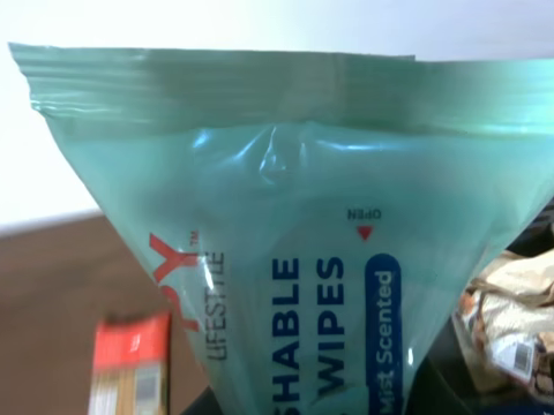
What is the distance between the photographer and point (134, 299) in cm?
52.6

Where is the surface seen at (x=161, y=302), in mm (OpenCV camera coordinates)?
(-155, 128, 518)

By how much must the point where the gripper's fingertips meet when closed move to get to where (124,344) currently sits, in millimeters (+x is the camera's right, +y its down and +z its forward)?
(-191, 132, 374)

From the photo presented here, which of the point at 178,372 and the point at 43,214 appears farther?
the point at 43,214

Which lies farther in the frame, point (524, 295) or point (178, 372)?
point (178, 372)

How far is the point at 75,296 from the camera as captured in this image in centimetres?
54.3

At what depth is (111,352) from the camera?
466mm

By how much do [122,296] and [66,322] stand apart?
7.9 cm

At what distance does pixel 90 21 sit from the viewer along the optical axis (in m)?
0.405

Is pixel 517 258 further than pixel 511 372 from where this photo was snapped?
Yes

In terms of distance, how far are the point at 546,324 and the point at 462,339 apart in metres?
0.079

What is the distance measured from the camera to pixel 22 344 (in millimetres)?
522

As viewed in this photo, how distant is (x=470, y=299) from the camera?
35.6cm

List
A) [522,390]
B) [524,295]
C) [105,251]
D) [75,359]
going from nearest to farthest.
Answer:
[522,390] < [524,295] < [75,359] < [105,251]

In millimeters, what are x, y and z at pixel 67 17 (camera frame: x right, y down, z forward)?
(-213, -194, 398)

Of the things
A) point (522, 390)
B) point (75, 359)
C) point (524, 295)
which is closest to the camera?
point (522, 390)

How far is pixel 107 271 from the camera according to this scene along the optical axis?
0.553 metres

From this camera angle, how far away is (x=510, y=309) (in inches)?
13.23

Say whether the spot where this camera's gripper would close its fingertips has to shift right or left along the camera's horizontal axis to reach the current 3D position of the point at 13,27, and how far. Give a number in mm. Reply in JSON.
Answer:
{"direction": "left", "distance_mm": 267}

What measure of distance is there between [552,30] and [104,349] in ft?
2.237

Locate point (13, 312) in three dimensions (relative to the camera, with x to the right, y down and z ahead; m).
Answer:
(-0.363, 0.146, 0.546)

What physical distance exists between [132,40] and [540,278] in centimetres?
50.4

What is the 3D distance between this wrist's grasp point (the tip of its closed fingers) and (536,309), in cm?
34.2

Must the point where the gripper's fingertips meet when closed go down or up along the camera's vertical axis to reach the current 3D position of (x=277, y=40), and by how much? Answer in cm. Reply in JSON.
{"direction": "up", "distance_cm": 23.0}

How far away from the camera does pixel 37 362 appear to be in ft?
1.659

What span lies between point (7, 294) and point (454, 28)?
2.303 feet

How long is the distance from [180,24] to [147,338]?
1.206 feet
